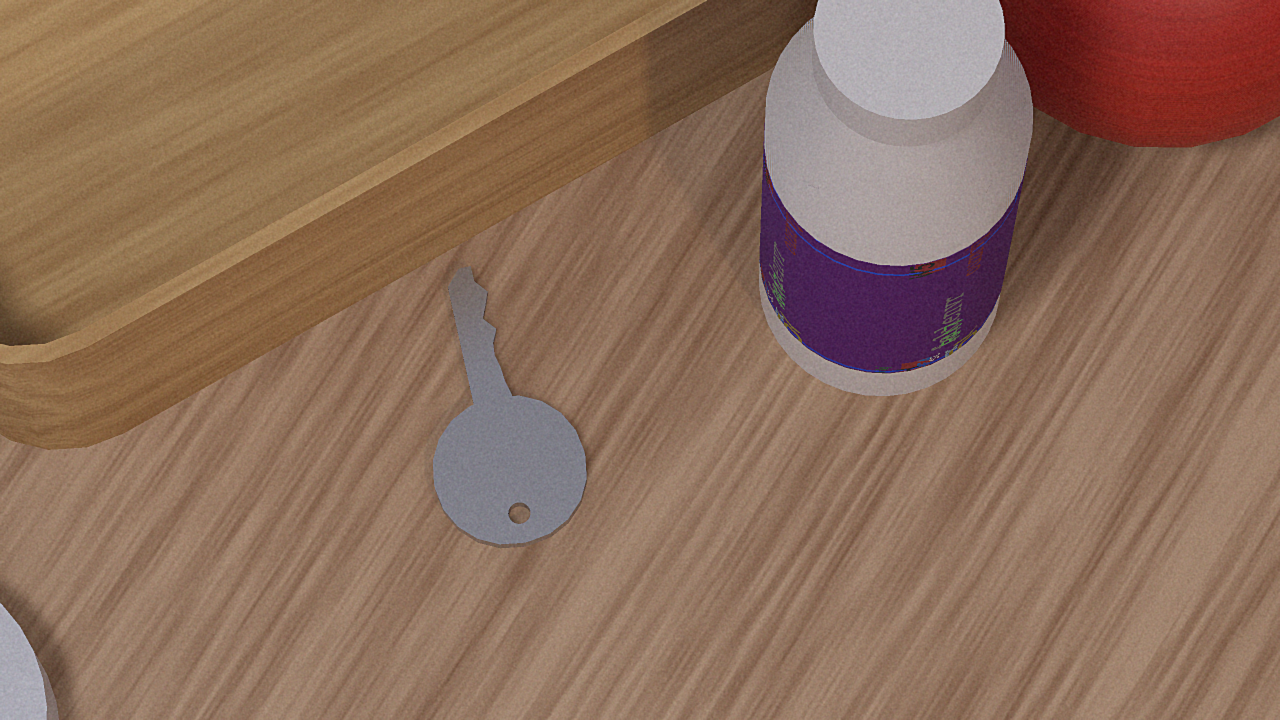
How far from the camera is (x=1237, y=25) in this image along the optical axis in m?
0.846

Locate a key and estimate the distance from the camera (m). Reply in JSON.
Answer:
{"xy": [503, 445], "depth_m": 0.889}

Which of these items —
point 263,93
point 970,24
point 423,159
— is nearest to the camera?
point 970,24

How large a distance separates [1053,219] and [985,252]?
0.074m

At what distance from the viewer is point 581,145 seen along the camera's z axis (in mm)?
891

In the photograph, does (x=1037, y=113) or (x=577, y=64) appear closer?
(x=577, y=64)

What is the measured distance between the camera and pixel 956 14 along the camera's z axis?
77.5 centimetres

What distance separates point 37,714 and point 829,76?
193mm

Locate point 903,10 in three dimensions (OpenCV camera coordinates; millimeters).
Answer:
(41, -55, 775)

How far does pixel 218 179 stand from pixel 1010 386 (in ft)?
0.491

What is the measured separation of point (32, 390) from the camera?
2.810 ft

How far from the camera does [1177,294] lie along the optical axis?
35.40 inches

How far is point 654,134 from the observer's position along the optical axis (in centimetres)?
90.9

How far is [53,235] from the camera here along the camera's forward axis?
2.958ft

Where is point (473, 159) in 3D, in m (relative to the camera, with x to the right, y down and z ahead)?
(-0.029, -0.035, 0.865)

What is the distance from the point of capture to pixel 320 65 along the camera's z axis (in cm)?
91.0

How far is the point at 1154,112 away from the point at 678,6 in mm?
85
